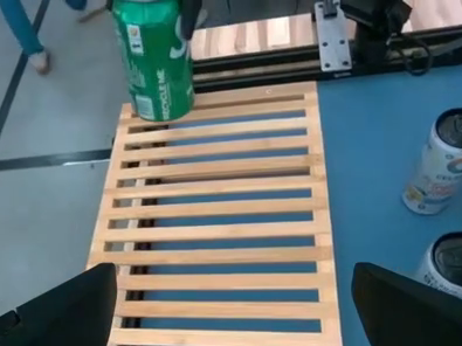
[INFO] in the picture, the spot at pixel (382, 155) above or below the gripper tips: above
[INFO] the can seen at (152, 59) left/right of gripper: left
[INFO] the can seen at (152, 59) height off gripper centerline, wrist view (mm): 70 up
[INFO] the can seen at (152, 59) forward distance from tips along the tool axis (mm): 262
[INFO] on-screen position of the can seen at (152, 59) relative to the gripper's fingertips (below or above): above
